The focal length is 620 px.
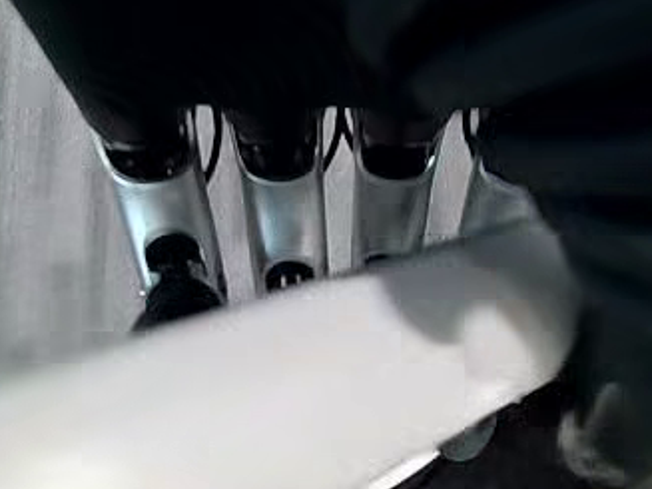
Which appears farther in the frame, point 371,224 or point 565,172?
point 371,224

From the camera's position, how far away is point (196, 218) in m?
0.14

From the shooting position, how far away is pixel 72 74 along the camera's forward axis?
8.8 centimetres

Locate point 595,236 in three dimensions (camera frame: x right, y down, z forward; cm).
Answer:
(2.9, -0.1, 6.8)

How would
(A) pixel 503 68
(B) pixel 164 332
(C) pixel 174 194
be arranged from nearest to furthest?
(A) pixel 503 68 < (B) pixel 164 332 < (C) pixel 174 194

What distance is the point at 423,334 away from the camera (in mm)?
88

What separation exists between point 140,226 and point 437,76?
0.293ft

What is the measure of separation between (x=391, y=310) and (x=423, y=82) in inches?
1.30

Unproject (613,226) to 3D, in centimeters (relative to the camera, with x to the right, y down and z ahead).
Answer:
(3.0, -0.2, 6.5)

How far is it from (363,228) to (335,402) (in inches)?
3.05

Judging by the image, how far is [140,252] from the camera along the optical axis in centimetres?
14.0

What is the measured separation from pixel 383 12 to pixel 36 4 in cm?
3.9

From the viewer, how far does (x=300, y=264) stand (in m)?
0.17

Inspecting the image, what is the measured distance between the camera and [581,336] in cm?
9.8

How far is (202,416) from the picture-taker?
0.237 ft

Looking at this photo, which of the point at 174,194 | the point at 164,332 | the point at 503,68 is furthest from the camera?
the point at 174,194

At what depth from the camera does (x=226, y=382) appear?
0.07 metres

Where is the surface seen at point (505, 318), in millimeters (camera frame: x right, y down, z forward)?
(28, 11, 95)

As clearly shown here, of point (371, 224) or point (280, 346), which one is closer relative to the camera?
point (280, 346)

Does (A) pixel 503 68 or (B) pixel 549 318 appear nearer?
(A) pixel 503 68

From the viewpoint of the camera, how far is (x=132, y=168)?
0.410 ft

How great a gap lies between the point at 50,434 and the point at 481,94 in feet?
0.19
